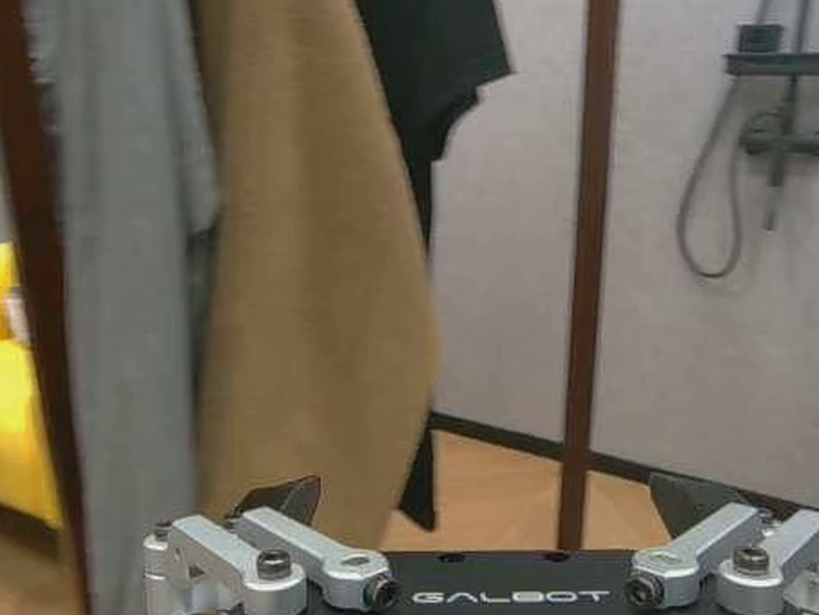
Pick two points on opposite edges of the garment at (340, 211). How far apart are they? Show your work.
Physical size ≈ 12.5 cm
Edge pixels: (225, 213), (415, 211)
Size in pixels = √((415 − 225)² + (213 − 211)²) = 190 px
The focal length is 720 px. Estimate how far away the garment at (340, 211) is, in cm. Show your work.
Distance from the camera = focal length × physical size ÷ size in pixels = 720 × 12.5 ÷ 190 = 47.4 cm
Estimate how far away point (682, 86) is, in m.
1.684
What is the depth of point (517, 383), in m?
2.102
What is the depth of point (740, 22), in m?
1.588
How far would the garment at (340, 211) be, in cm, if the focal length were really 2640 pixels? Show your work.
Distance from the camera = focal length × physical size ÷ size in pixels = 2640 × 12.5 ÷ 190 = 173.7 cm
